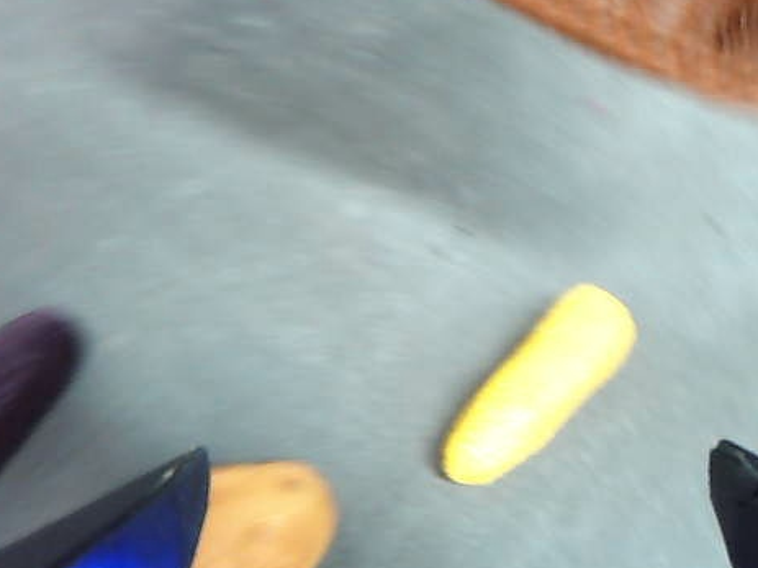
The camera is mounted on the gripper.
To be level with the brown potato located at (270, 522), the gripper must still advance 14.2 centimeters.
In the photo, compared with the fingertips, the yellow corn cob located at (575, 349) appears higher.
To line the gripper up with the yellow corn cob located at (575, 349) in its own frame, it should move 5.8 centimeters to the right and 7.7 centimeters down.
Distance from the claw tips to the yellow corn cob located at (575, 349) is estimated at 25.7 centimeters.
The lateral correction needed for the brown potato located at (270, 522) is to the left.
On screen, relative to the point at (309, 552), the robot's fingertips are higher.
